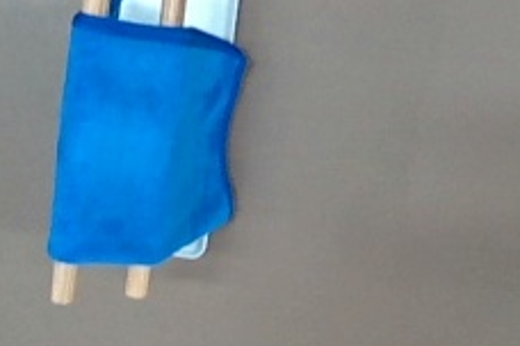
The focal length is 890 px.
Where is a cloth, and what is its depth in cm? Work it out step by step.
Position in the image: (142, 185)
Endpoints: (137, 262), (160, 29)
Apparent size = sqrt((160 - 137)^2 + (262 - 29)^2) = 234 px
Physical size: about 14.8 cm
Distance = focal length * physical size / apparent size = 890 * 14.8 / 234 = 56.3 cm
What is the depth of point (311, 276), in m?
0.677
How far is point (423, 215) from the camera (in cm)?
66.9
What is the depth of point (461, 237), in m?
0.671
